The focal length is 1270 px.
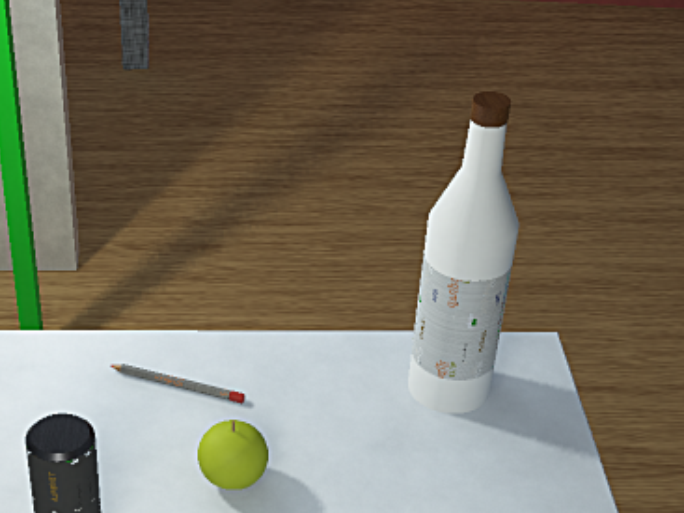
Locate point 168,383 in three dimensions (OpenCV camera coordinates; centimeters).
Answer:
(-16.3, 12.0, 118.7)

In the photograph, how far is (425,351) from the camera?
1.162 metres

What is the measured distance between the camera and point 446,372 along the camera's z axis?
3.807 ft

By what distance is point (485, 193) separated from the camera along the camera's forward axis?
1.074m

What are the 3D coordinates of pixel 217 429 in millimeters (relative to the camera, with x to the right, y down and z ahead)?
(-105, 147, 1067)

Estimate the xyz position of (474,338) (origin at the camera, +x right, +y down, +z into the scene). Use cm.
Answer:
(11.5, 7.3, 113.9)

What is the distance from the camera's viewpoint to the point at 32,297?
94.53 inches

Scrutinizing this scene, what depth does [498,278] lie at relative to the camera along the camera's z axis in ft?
3.644

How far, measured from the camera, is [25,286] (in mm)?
2385

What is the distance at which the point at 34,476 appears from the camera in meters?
0.935

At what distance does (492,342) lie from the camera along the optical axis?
1.157m

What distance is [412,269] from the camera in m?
2.871
